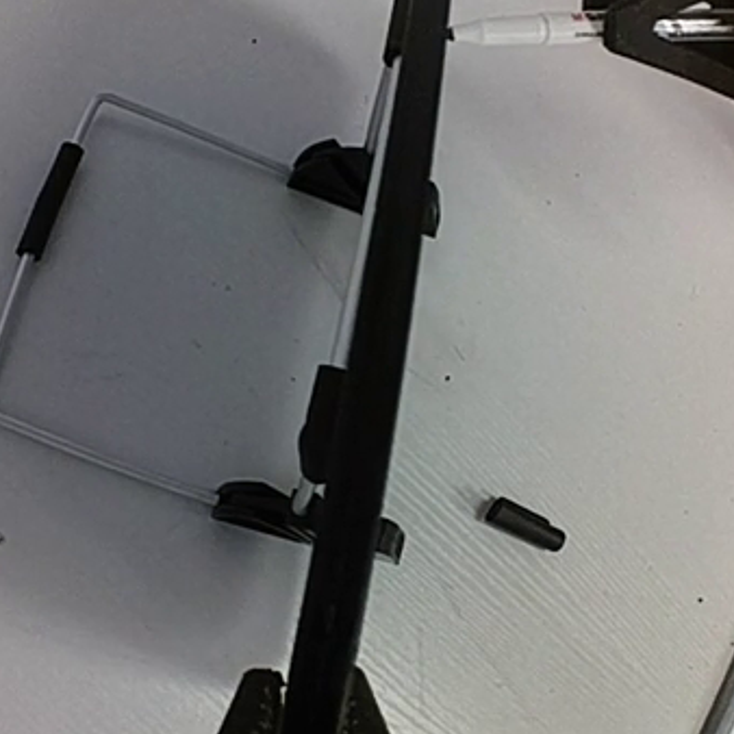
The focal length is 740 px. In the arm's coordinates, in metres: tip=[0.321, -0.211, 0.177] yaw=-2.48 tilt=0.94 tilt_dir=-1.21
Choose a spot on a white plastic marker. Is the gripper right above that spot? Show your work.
White plastic marker: pixel (548, 27)
Going straight down, the gripper lands at: (126, 653)
Offset right in the picture ≈ 0.081 m
Offset up in the picture ≈ 0.173 m
Picture right, in the arm's axes = (cos(yaw), sin(yaw)) = (cos(-2.48), sin(-2.48)) = (-0.789, -0.614)
Picture up, in the arm's axes = (-sin(yaw), cos(yaw)) = (0.614, -0.789)
Move = offset right × picture right + offset up × picture up = 0.081 × (-0.789, -0.614) + 0.173 × (0.614, -0.789) = (0.042, -0.186) m
New position = tip + move = (0.321, -0.211) + (0.042, -0.186) = (0.363, -0.397) m
Distance to move = √(0.042² + (-0.186)²) = 0.191 m
Lined up (within 0.02 m)? 0.191 ≥ 0.02, so no
